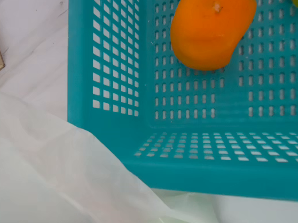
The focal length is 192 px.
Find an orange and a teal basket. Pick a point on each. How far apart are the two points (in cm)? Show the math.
Orange: pixel (211, 23), depth ≈ 16.5 cm
Teal basket: pixel (110, 61), depth ≈ 18.0 cm
Gap across the image ≈ 9.2 cm
Depth gap = 18.0 - 16.5 = 1.5 cm
Distance = √(gap across the image² + depth gap²) = √(9.2² + 1.5²) = 9.3 cm
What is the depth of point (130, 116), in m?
0.210
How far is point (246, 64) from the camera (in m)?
0.201
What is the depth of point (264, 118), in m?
0.195
